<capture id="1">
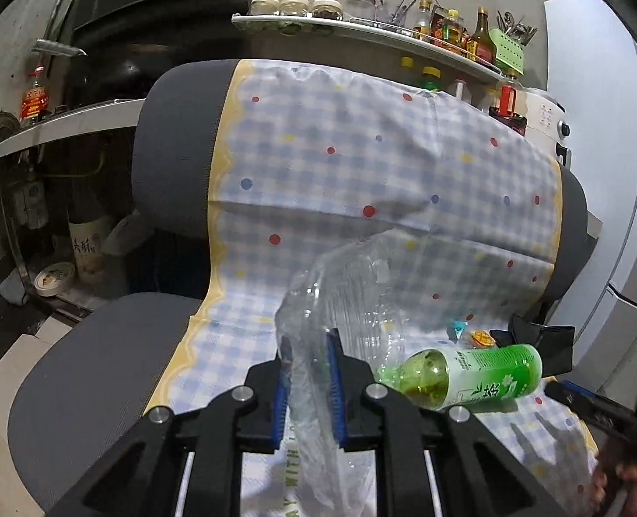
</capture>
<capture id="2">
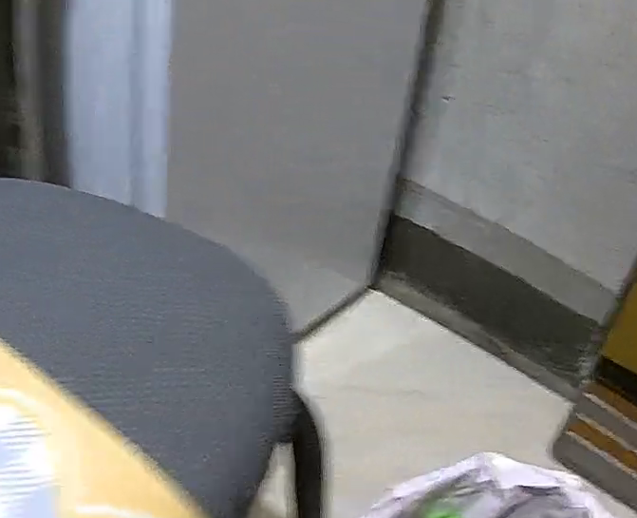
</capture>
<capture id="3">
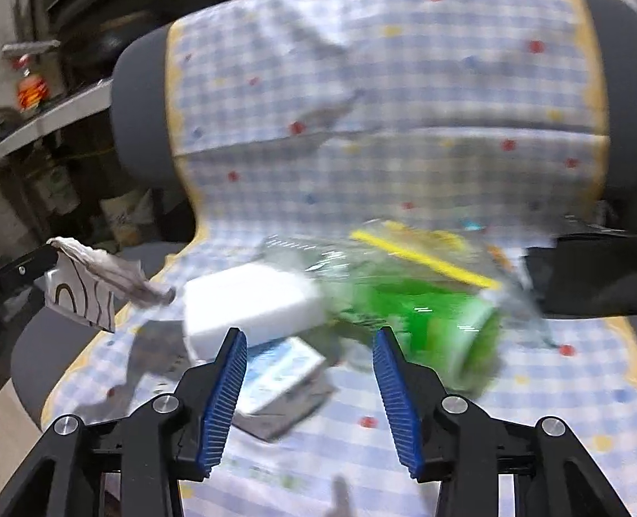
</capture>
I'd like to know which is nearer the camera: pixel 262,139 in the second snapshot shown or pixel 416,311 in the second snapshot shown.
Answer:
pixel 262,139 in the second snapshot shown
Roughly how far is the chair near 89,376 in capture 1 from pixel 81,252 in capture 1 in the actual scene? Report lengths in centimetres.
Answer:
85.2
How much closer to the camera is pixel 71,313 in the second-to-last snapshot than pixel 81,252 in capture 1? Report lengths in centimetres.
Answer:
48.7
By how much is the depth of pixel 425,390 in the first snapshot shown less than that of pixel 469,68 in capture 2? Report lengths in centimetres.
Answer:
72.5
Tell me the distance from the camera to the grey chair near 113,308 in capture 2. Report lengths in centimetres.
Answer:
23.4
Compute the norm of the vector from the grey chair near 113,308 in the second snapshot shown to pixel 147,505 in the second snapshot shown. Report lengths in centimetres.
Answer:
9.8
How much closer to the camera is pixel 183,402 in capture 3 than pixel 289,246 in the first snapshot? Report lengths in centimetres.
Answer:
29.0
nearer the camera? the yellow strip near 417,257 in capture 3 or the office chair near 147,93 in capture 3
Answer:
yellow strip
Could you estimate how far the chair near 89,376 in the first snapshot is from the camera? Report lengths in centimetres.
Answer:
18.2
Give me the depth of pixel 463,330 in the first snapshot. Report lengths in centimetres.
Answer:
39.7
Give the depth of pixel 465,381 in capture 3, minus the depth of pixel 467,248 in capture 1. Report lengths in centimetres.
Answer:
-12.0
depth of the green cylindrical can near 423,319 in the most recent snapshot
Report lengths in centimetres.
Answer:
22.8
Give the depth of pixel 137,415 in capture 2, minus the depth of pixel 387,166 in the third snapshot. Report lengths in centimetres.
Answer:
-20.2
